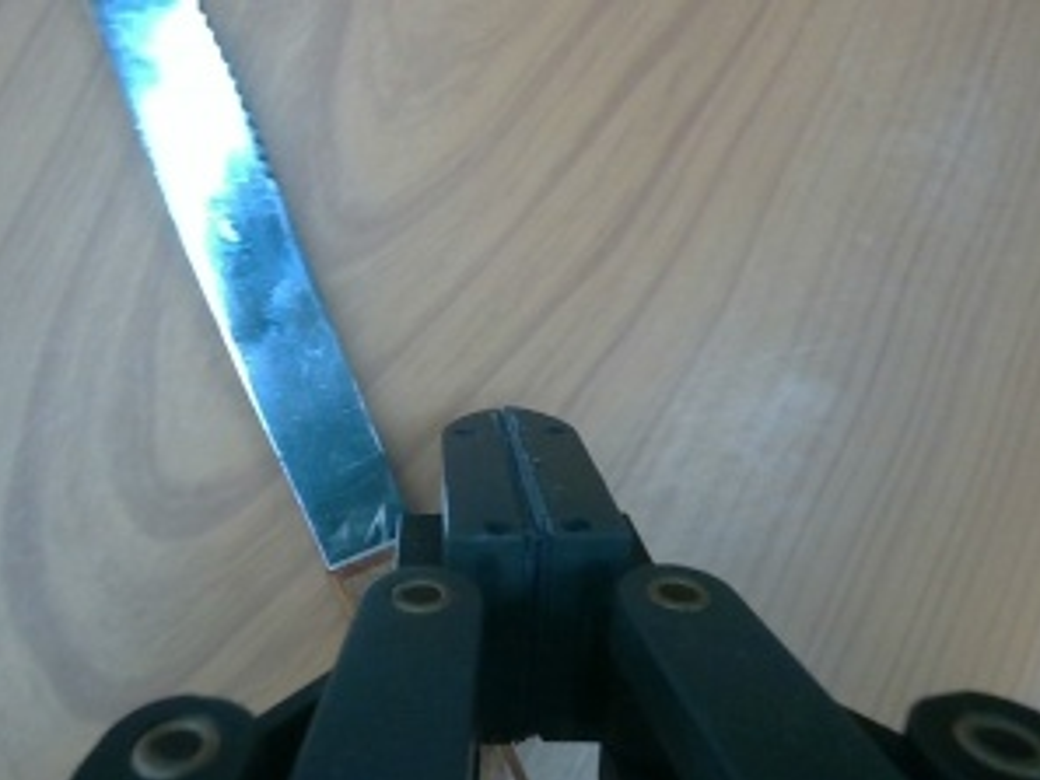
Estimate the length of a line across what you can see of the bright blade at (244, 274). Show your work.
Physical size ≈ 1.4 cm
Edge pixels: (205, 291), (299, 252)
Size in the image = √((299 − 205)² + (291 − 252)²) = 102 px
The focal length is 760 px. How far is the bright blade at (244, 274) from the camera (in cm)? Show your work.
Depth = focal length × physical size ÷ size in the image = 760 × 1.4 ÷ 102 = 10.4 cm
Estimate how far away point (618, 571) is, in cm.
7.5
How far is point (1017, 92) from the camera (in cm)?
13.1
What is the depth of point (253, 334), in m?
0.109
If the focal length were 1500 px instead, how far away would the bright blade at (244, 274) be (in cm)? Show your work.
Depth = focal length × physical size ÷ size in the image = 1500 × 1.4 ÷ 102 = 20.6 cm
